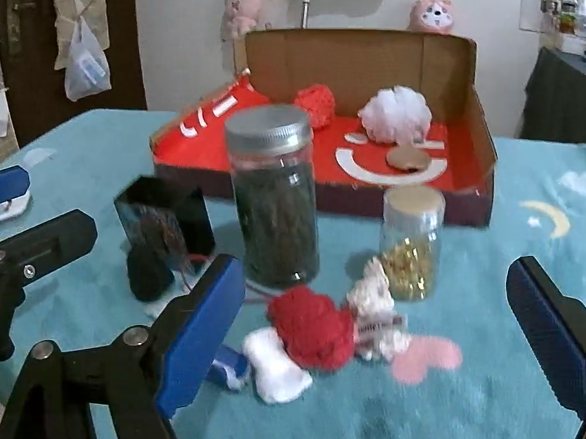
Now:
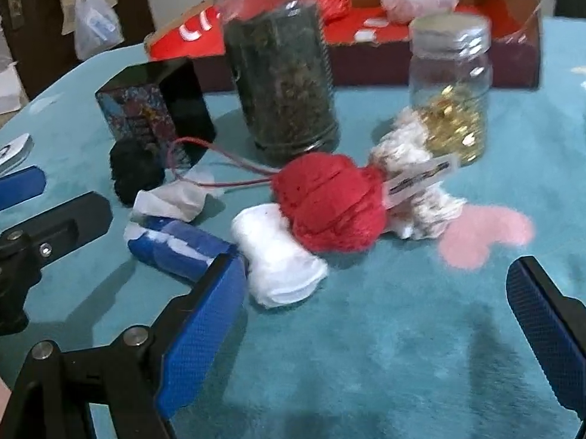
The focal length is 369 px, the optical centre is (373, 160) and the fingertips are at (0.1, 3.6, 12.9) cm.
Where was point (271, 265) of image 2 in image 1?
[271, 374]
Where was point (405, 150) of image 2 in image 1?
[371, 301]
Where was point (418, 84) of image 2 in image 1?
[386, 230]
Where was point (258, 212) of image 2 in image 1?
[261, 334]
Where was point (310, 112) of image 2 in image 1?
[299, 253]
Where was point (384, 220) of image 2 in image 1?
[353, 349]
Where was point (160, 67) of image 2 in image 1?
[176, 194]
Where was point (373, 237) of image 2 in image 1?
[345, 360]
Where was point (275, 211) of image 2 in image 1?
[274, 334]
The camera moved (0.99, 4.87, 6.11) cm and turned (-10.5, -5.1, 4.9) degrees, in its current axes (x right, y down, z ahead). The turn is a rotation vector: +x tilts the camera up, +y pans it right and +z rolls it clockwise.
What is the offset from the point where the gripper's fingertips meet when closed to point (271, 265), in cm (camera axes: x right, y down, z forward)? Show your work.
Same point in image 1: (271, 374)
Lens distortion: too large to triangulate
Depth ≈ 13.7 cm
Right of the camera ≈ -4.0 cm
Down from the camera ≈ 4.2 cm
Offset = (right, down, depth) - fingertips = (-4.0, 4.2, 13.7) - (0.1, 3.6, 12.9) = (-4.1, 0.6, 0.8) cm
Between the fingers? maybe
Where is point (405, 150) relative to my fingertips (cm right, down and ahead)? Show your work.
Same point in image 1: (371, 301)
Lens distortion: too large to triangulate
Depth ≈ 16.1 cm
Right of the camera = (x - centre x) · depth / focal length = (405 - 373) · 16.1 / 369 = 1.4 cm
Down from the camera = (y - centre y) · depth / focal length = (150 - 160) · 16.1 / 369 = -0.4 cm
Offset = (right, down, depth) - fingertips = (1.4, -0.4, 16.1) - (0.1, 3.6, 12.9) = (1.3, -4.0, 3.2) cm
Between the fingers? no
